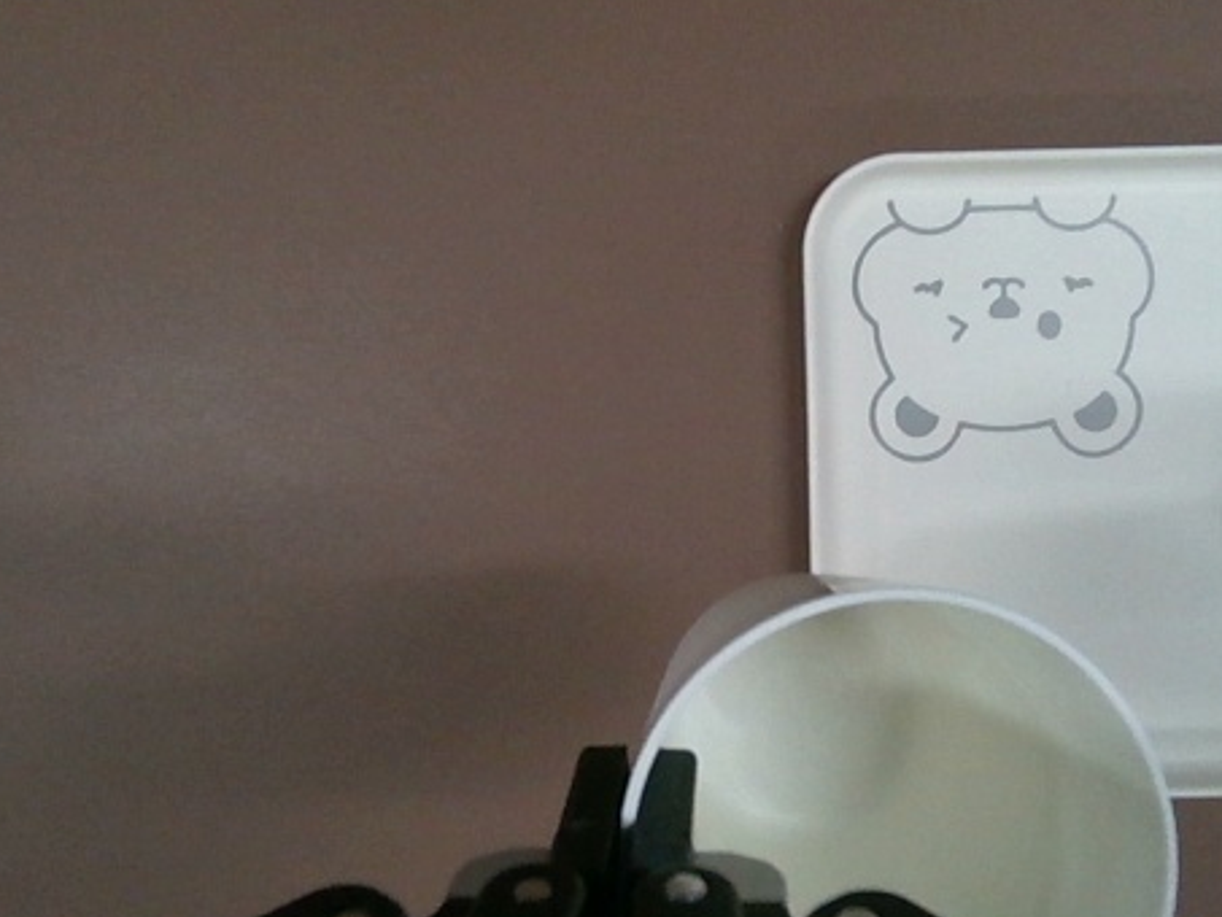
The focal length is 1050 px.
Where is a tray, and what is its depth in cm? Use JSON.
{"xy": [1131, 387], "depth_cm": 36.0}
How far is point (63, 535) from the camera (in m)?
0.375
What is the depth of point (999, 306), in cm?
36.1
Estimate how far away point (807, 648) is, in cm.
21.6
